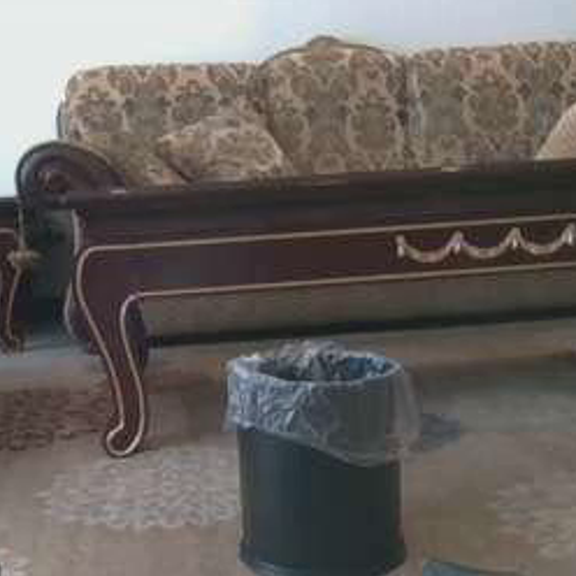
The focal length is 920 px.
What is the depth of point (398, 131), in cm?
341.1
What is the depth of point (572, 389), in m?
2.057
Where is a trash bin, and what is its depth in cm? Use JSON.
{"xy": [326, 416], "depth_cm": 110.7}
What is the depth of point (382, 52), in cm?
345.4
